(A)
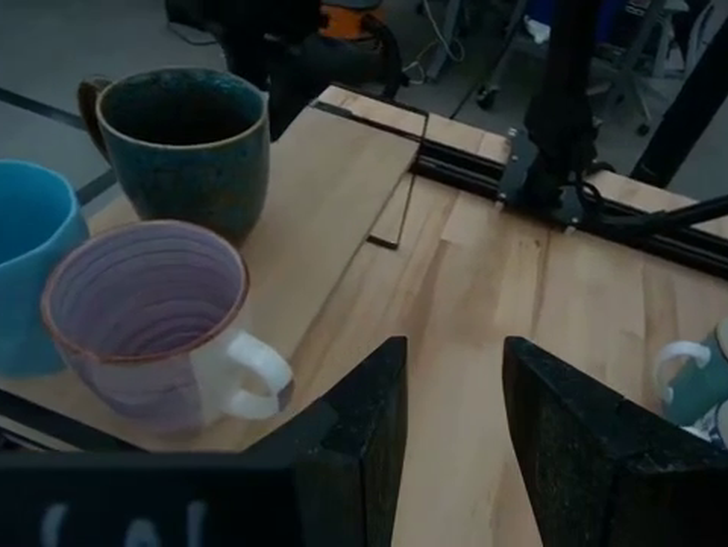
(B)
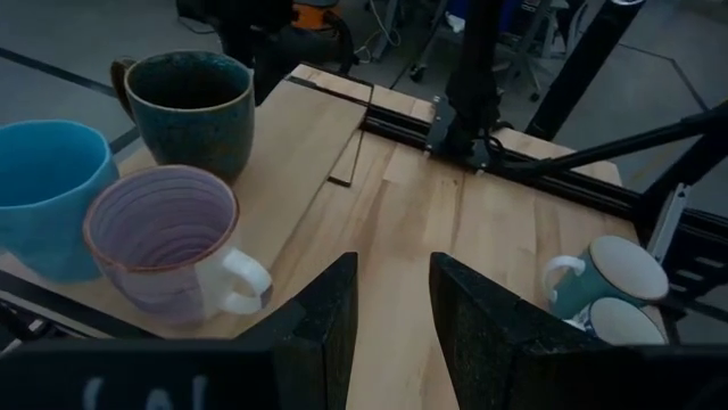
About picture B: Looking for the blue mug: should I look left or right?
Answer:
left
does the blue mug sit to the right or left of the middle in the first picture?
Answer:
left
